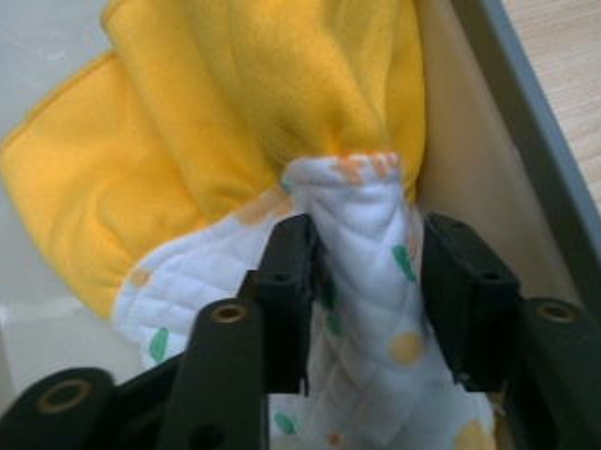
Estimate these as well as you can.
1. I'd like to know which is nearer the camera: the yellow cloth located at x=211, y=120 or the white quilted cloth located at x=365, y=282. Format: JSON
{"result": "white quilted cloth"}
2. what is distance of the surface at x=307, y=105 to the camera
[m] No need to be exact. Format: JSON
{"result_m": 0.08}
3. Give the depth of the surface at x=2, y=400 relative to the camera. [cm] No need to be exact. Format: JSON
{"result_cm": 16}
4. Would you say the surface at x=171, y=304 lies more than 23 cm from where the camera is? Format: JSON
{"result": false}
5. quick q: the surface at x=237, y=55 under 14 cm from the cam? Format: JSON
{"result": true}
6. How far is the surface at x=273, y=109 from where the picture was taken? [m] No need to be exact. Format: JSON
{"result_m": 0.08}
